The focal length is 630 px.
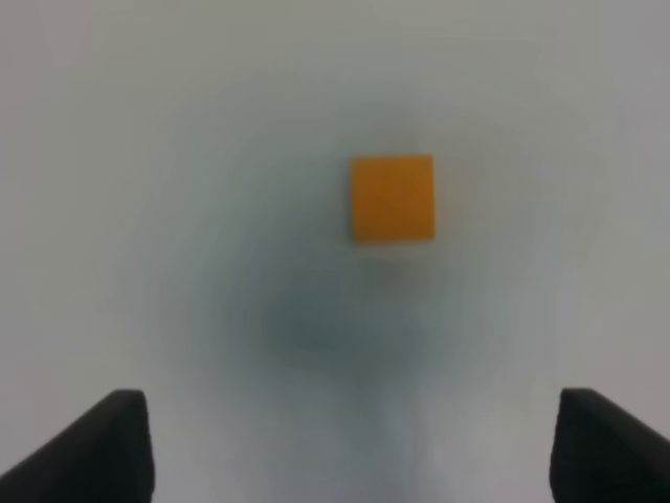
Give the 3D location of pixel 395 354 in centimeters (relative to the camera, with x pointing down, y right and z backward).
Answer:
(5.3, 2.9, -34.2)

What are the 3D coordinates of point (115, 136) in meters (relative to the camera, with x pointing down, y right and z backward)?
(-0.068, -0.129, -0.367)

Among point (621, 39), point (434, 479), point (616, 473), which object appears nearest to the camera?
point (616, 473)

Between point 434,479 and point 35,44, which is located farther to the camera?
point 35,44

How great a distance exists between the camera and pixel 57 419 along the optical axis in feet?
1.123

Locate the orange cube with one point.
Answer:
(393, 197)

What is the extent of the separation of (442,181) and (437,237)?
0.032 meters

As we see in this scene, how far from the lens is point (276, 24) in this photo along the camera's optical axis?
0.379 meters

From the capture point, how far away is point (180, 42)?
37.9cm

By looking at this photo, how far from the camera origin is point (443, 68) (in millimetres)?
371

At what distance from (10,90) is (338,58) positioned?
192mm

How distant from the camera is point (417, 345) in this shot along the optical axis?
342mm

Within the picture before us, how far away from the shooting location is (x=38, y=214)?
0.359m

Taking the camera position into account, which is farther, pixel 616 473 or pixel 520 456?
pixel 520 456

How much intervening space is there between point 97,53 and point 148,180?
0.085m

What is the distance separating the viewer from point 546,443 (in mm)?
334

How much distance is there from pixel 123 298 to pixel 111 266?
0.019m

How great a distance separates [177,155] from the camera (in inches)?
14.35
